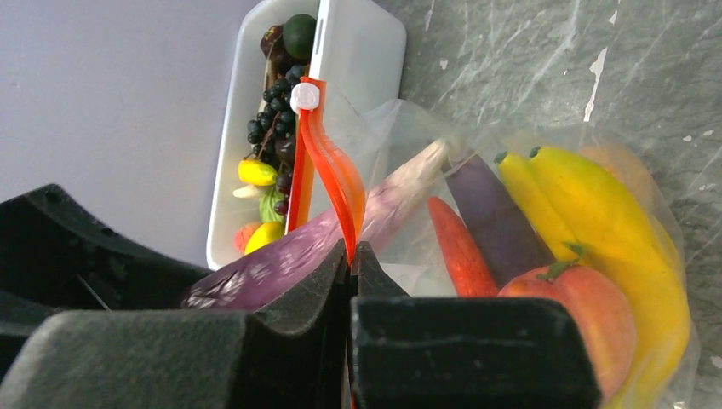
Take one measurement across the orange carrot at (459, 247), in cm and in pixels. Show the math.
True size ≈ 2.2 cm
Opposite edges: (443, 256), (473, 241)
Size in the image = √((473 - 443)² + (256 - 241)²) = 34 px
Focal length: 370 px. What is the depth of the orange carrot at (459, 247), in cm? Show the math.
Distance from the camera = focal length × true size / size in the image = 370 × 2.2 / 34 = 23.9 cm
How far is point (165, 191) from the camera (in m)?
0.617
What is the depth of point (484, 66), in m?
0.395
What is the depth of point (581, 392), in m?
0.031
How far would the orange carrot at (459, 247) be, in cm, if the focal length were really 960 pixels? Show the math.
Distance from the camera = focal length × true size / size in the image = 960 × 2.2 / 34 = 62.1 cm
